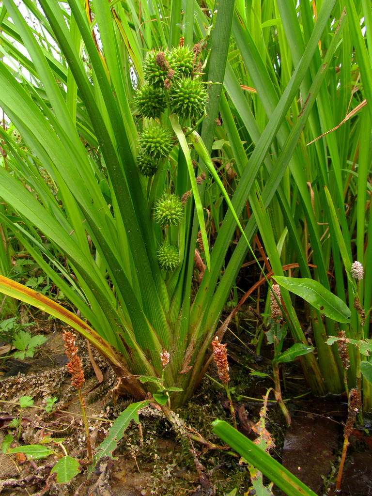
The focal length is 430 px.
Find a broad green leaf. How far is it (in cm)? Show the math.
Position in the image: (317, 296)
Opposite edges: (275, 275), (349, 315)
Apparent size = √((349 − 275)² + (315 − 275)²) = 84 px
Physical size ≈ 5.0 cm
Depth = focal length × physical size / apparent size = 430 × 5.0 / 84 = 25.6 cm
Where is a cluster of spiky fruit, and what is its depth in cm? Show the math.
Position in the image: (172, 81)
Opposite edges: (159, 116), (178, 46)
Apparent size = √((178 − 159)² + (116 − 46)²) = 73 px
Physical size ≈ 3.8 cm
Depth = focal length × physical size / apparent size = 430 × 3.8 / 73 = 22.4 cm
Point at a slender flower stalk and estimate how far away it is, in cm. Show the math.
Position in the image: (276, 343)
Opposite edges: (273, 284), (287, 425)
Apparent size = √((287 − 273)² + (425 − 284)²) = 142 px
Physical size ≈ 9.5 cm
Depth = focal length × physical size / apparent size = 430 × 9.5 / 142 = 28.8 cm
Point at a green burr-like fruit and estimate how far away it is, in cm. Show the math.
Position in the image: (188, 98)
Opposite edges: (179, 79), (198, 118)
Apparent size = √((198 − 179)² + (118 − 79)²) = 43 px
Physical size ≈ 2.3 cm
Depth = focal length × physical size / apparent size = 430 × 2.3 / 43 = 23.0 cm
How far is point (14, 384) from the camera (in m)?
0.342
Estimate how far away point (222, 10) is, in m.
0.251
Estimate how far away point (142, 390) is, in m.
0.288
